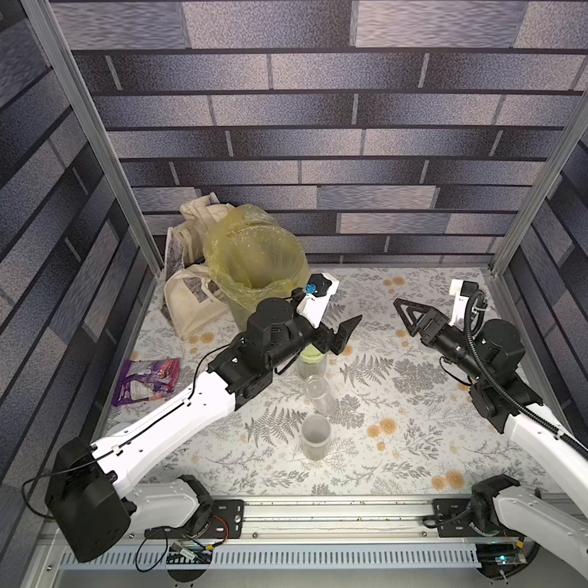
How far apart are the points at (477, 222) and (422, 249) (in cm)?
19.0
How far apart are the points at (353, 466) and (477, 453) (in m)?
0.30
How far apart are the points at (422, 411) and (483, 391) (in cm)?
35.0
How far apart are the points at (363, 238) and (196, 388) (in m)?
0.84
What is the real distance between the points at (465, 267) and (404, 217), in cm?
30.0
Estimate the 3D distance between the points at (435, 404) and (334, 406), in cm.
26.1
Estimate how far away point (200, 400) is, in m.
0.50
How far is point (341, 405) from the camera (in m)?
0.92
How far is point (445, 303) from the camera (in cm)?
113.8
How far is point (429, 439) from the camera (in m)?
0.86
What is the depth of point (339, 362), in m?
1.00
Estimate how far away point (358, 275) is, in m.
1.21
